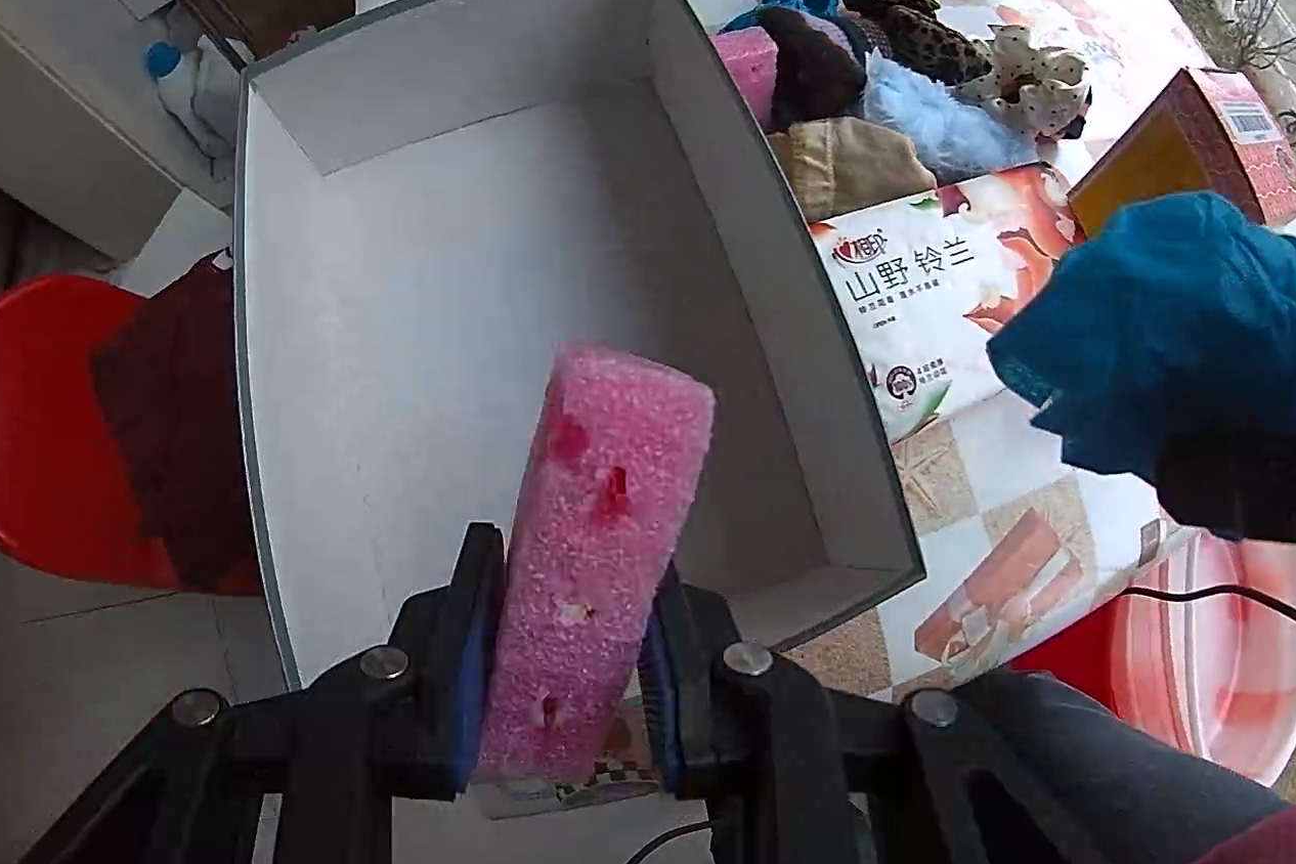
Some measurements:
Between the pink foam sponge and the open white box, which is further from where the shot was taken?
open white box
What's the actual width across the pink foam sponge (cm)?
2
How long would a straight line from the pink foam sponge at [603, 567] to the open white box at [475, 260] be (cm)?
25
